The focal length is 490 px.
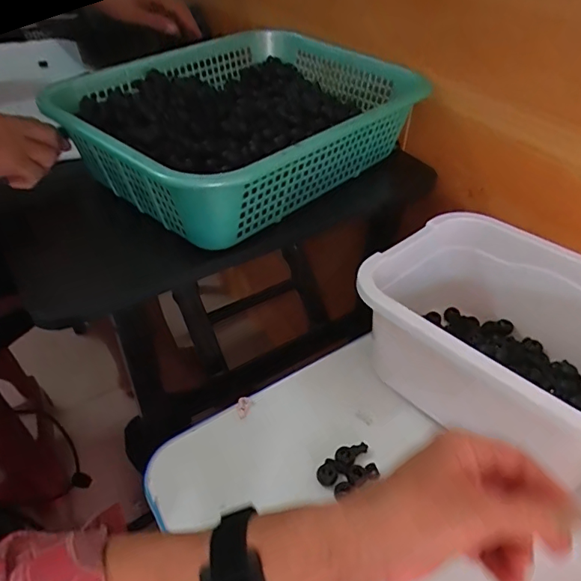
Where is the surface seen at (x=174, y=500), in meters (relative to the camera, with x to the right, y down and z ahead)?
(-0.101, 0.183, 0.424)

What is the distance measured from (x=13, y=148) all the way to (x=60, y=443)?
32.65 inches

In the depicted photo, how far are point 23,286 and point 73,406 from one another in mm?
609

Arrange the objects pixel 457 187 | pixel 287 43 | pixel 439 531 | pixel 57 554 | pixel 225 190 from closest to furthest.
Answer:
1. pixel 439 531
2. pixel 57 554
3. pixel 225 190
4. pixel 457 187
5. pixel 287 43

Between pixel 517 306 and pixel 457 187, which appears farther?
pixel 457 187

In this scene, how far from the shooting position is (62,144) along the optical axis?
22.28 inches

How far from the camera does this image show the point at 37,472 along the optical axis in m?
1.034

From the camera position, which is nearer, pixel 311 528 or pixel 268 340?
pixel 311 528

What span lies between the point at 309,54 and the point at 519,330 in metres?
0.463

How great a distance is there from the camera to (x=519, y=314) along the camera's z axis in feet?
1.702

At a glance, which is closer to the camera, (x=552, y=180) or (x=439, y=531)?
(x=439, y=531)

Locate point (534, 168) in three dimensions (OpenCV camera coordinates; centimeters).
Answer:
(27.9, -14.0, 55.8)

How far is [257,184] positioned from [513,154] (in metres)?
0.327

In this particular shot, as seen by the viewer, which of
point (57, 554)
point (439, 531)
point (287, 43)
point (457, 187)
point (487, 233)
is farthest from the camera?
point (287, 43)

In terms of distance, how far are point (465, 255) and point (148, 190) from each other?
338 millimetres

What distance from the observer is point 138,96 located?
59.6 cm

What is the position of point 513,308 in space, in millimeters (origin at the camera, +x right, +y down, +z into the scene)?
(239, 19, 523)

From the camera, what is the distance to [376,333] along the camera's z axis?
47.4 centimetres

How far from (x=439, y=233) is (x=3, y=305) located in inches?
25.35

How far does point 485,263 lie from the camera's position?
52.4cm

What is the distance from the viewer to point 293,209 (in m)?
0.532

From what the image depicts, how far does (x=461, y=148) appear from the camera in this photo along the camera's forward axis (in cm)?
62.5

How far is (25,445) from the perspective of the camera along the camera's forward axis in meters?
0.970
